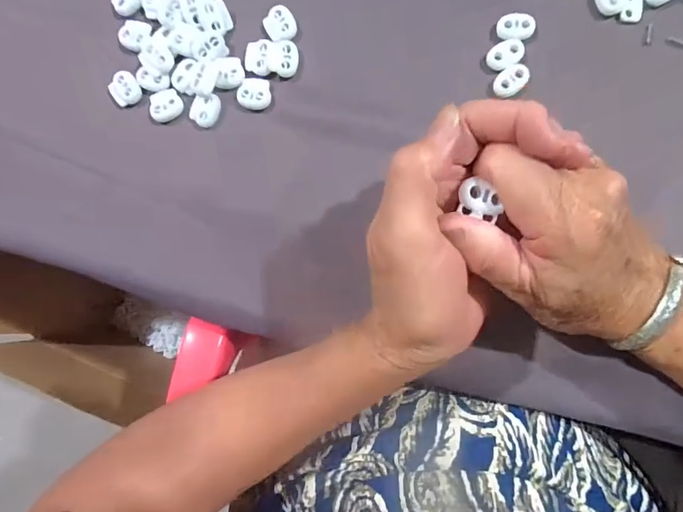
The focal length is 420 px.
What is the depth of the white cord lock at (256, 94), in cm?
27.2
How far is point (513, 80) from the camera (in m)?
0.254
